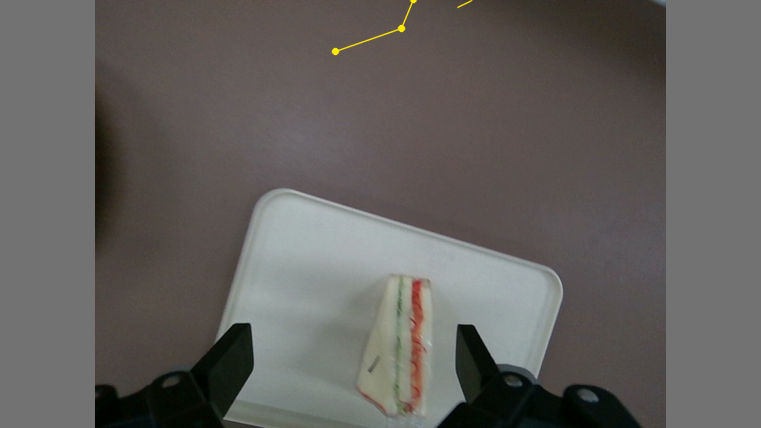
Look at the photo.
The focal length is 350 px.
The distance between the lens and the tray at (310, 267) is 0.391 metres.
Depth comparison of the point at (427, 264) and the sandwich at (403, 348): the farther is the point at (427, 264).
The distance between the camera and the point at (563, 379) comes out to 0.439 metres.
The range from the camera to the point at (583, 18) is 0.419 metres.
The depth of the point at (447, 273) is 0.412 metres.
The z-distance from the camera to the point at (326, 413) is 0.402 metres.
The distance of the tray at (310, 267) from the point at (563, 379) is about 0.349 metres.
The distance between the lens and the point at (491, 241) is 0.419 metres.
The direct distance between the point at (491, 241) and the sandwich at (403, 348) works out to 0.167 metres.
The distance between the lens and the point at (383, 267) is 0.402 metres.
